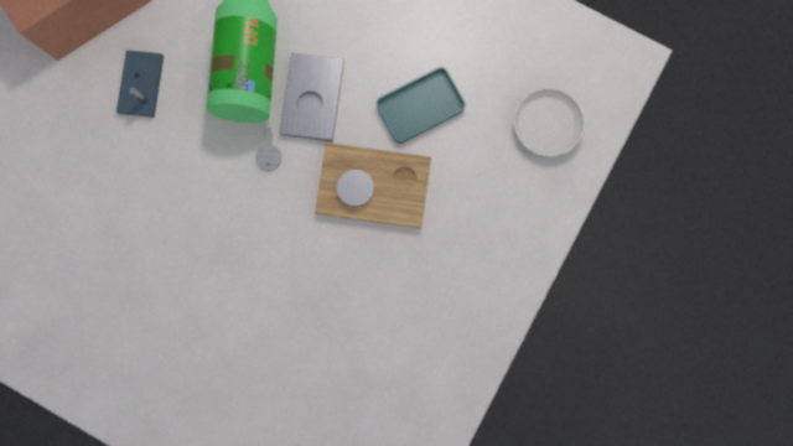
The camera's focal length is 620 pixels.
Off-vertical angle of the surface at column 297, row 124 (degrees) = 90
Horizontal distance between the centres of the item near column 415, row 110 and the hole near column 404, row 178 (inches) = 3
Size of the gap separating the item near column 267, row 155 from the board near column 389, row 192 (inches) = 2
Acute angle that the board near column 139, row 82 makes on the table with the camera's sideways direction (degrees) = 84
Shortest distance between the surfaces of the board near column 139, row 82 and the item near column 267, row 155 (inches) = 5
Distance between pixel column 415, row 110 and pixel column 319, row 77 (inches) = 4
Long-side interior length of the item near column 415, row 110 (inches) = 3
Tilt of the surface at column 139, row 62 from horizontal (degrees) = 0
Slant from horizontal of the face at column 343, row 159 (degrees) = 0
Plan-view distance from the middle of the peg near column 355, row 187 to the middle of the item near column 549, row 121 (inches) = 9
